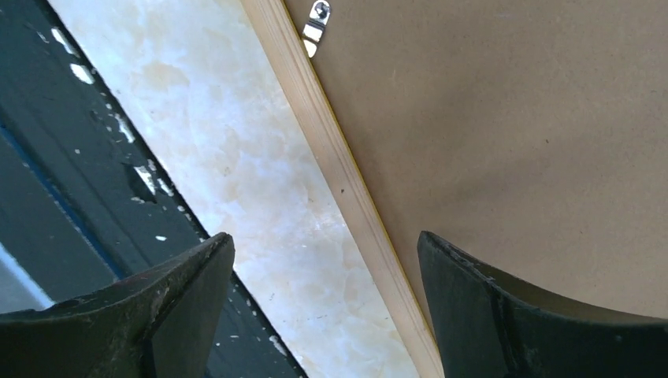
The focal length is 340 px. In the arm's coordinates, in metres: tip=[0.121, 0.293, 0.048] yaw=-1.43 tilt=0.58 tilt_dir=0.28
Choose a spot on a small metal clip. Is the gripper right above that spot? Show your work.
Small metal clip: at (313, 35)
Where the gripper would land: (332, 210)
Gap right in the picture ≈ -0.008 m
Gap up in the picture ≈ 0.086 m
Picture right, in the arm's axes = (cos(yaw), sin(yaw)) = (cos(-1.43), sin(-1.43)) = (0.140, -0.990)
Picture up, in the arm's axes = (-sin(yaw), cos(yaw)) = (0.990, 0.140)
Move = gap right × picture right + gap up × picture up = -0.008 × (0.140, -0.990) + 0.086 × (0.990, 0.140) = (0.084, 0.020) m
New position = tip + move = (0.121, 0.293) + (0.084, 0.020) = (0.205, 0.313) m
Distance to move = √(0.084² + 0.020²) = 0.086 m
Lined up (within 0.02 m)? 0.086 ≥ 0.02, so no
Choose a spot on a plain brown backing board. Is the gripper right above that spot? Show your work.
Plain brown backing board: at (497, 96)
Where the gripper would land: (332, 210)
Gap right in the picture ≈ 0.076 m
Gap up in the picture ≈ 0.061 m
Picture right, in the arm's axes = (cos(yaw), sin(yaw)) = (cos(-1.43), sin(-1.43)) = (0.140, -0.990)
Picture up, in the arm's axes = (-sin(yaw), cos(yaw)) = (0.990, 0.140)
Move = gap right × picture right + gap up × picture up = 0.076 × (0.140, -0.990) + 0.061 × (0.990, 0.140) = (0.071, -0.067) m
New position = tip + move = (0.121, 0.293) + (0.071, -0.067) = (0.192, 0.226) m
Distance to move = √(0.071² + (-0.067)²) = 0.098 m
Lined up (within 0.02 m)? 0.098 ≥ 0.02, so no
